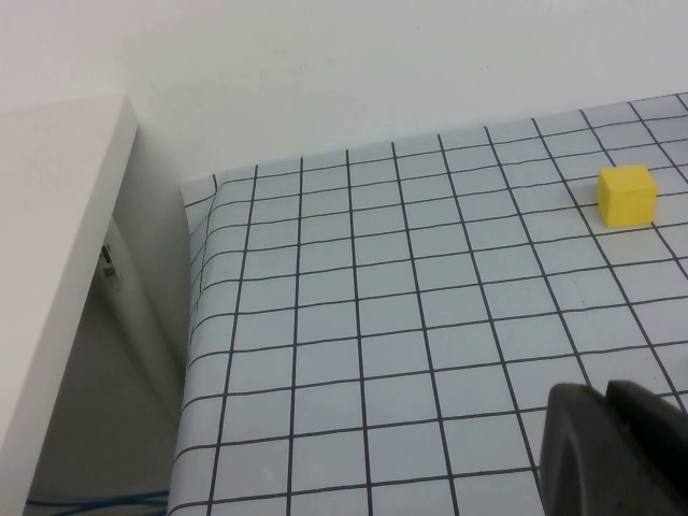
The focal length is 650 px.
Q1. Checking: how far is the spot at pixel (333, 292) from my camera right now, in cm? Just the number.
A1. 57.1

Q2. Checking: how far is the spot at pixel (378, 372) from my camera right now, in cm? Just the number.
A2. 49.3

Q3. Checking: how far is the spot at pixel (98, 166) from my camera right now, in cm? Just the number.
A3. 59.9

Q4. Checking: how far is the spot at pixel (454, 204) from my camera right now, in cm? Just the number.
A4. 64.4

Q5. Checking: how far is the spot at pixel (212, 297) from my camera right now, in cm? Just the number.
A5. 59.2

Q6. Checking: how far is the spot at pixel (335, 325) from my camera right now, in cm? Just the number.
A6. 54.0

